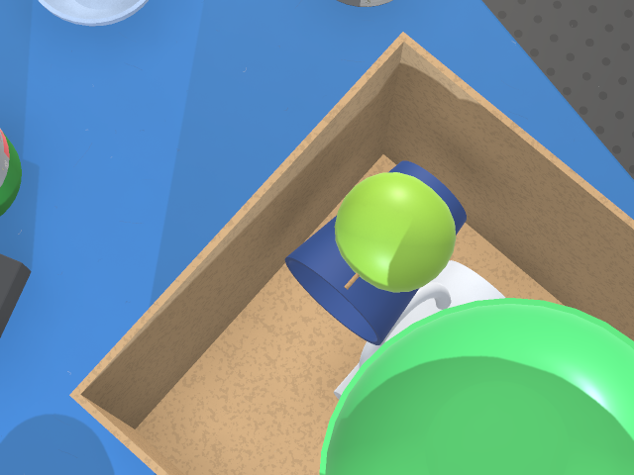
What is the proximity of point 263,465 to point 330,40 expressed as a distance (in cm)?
30.1

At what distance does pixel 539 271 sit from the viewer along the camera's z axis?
2.952 feet

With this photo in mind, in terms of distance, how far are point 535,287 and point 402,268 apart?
0.228m

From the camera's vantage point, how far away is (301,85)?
95.8 centimetres

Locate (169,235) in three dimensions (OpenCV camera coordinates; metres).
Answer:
(-0.101, -0.002, 0.934)

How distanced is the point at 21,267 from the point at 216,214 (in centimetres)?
13.6

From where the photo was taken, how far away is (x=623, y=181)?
944 millimetres

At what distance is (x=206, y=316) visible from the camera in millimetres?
826

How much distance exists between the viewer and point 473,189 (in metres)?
0.859

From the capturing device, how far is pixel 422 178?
798 millimetres

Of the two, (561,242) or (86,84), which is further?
(86,84)

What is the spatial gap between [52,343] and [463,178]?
11.67 inches

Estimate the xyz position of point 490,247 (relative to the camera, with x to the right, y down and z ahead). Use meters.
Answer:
(0.118, 0.007, 0.930)

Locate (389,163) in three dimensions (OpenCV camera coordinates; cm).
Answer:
(5.0, -5.1, 94.3)

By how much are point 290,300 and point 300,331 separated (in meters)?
0.022

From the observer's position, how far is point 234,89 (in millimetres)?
958

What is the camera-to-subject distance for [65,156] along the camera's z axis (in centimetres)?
94.6

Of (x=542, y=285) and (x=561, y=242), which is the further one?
(x=542, y=285)

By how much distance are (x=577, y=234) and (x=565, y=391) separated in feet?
0.329

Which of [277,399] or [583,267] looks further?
[277,399]

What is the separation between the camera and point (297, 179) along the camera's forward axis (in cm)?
76.0
